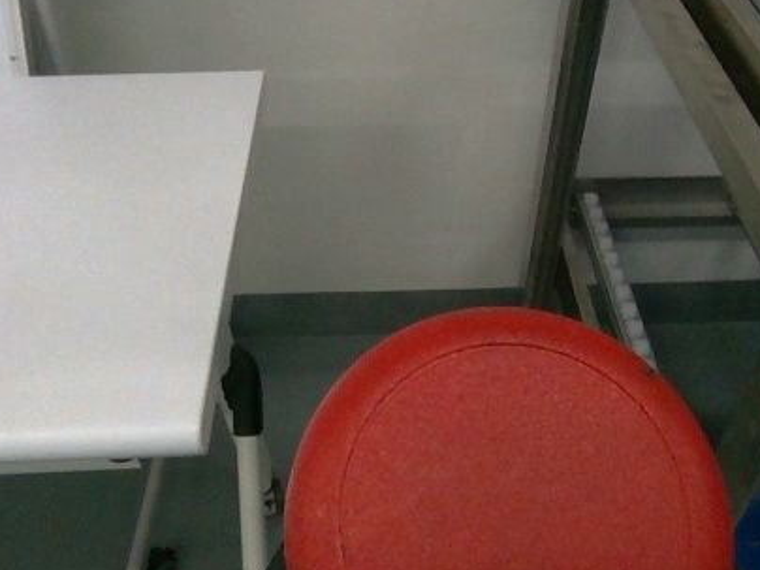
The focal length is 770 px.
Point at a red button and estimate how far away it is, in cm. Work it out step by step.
Position in the image: (510, 554)
Opposite edges: (286, 518), (728, 518)
Size in pixels = 728 - 286 = 442 px
Actual size ≈ 3.7 cm
Distance from the camera = focal length · actual size / size in pixels = 770 · 3.7 / 442 = 6.4 cm
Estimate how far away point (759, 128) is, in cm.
60.9
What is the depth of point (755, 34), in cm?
66.0
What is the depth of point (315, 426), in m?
0.068
